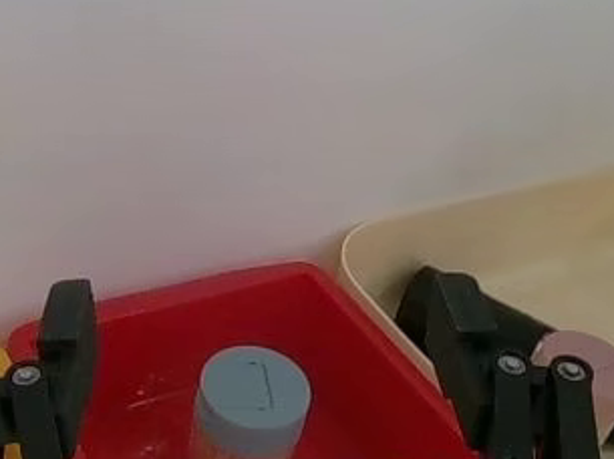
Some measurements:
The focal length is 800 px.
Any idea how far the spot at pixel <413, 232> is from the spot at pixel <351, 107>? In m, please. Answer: roughly 0.11m
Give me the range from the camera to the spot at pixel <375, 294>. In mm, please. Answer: roughly 488mm
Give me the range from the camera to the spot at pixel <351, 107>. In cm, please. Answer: roughly 42cm
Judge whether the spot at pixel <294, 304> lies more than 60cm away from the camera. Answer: no
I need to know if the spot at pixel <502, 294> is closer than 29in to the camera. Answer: yes
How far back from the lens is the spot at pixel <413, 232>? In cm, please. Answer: roughly 50cm
